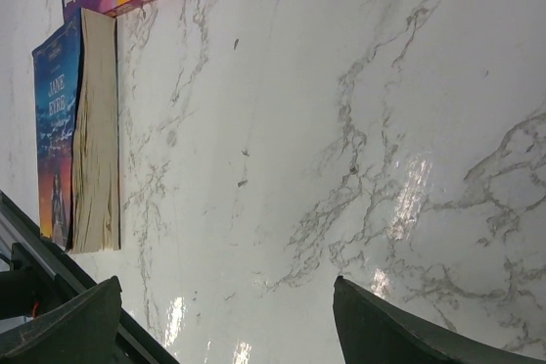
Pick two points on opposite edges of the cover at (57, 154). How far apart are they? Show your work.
Physical span ~ 20.8 cm
Edge pixels: (57, 30), (57, 243)
Span in the image = 243 - 30 = 213 px
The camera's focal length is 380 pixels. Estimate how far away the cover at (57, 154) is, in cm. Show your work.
Distance from the camera = focal length * physical span / span in the image = 380 * 20.8 / 213 = 37.1 cm
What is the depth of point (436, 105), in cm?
16.1
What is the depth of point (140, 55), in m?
0.317
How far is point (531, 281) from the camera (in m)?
0.142
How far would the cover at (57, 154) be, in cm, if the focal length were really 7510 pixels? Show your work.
Distance from the camera = focal length * physical span / span in the image = 7510 * 20.8 / 213 = 733.4 cm
